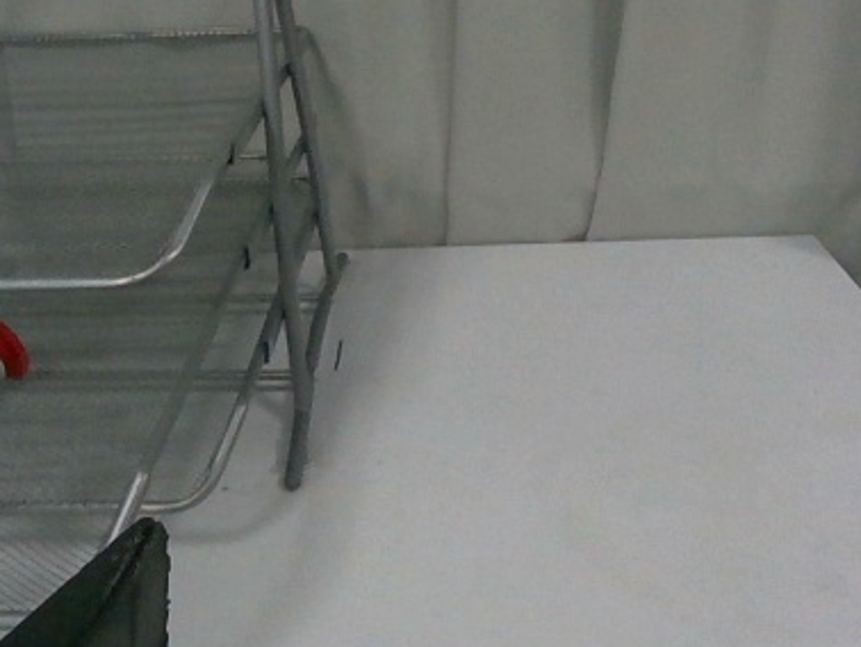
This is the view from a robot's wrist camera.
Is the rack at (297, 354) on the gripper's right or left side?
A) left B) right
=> A
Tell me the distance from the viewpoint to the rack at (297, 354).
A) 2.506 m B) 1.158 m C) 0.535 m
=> C
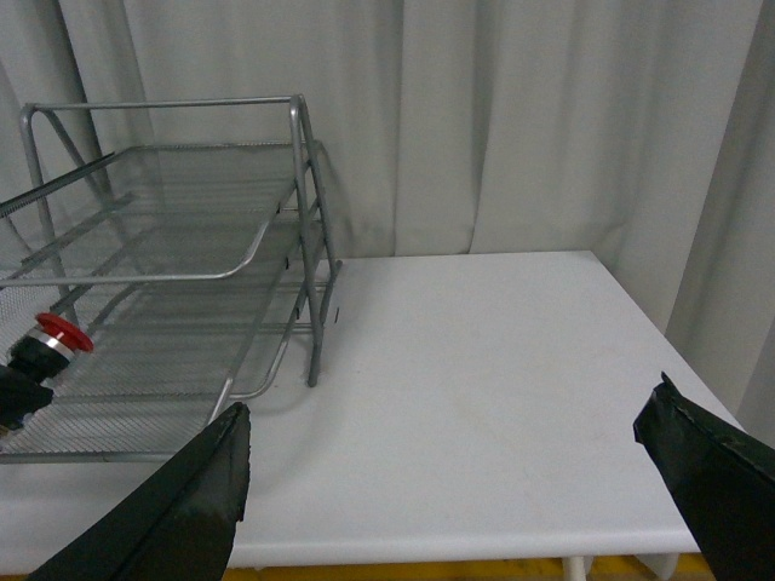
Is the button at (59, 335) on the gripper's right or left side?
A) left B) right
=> A
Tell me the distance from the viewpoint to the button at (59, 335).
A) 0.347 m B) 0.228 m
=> A
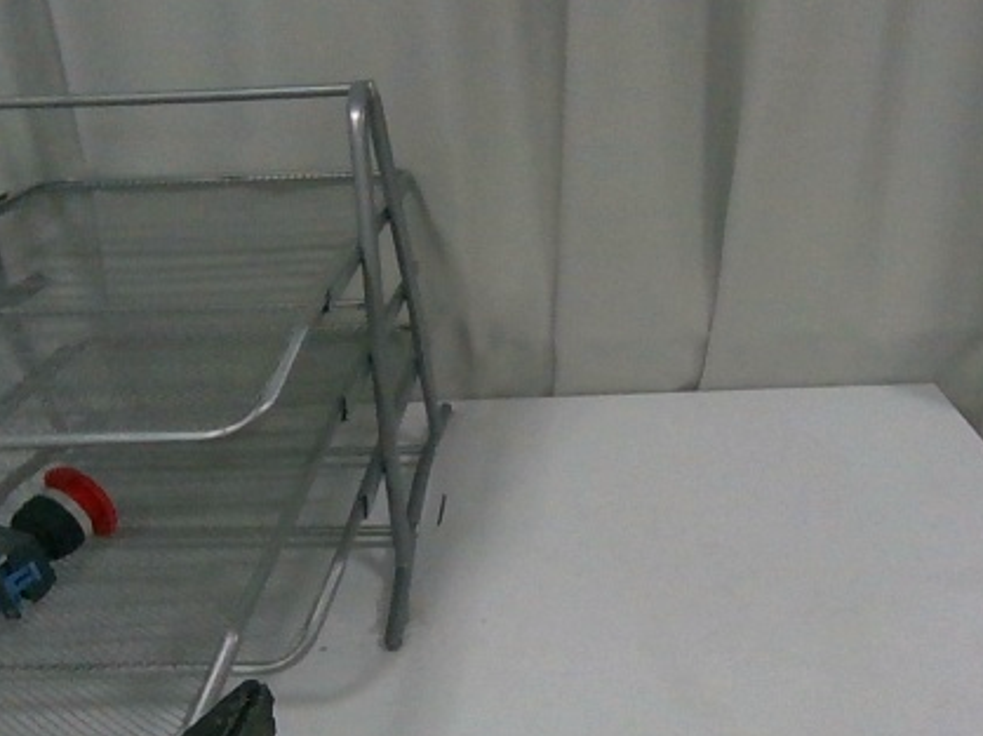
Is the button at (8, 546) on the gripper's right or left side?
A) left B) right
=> A
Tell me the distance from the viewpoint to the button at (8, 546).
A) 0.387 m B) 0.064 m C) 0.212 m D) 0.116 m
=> A
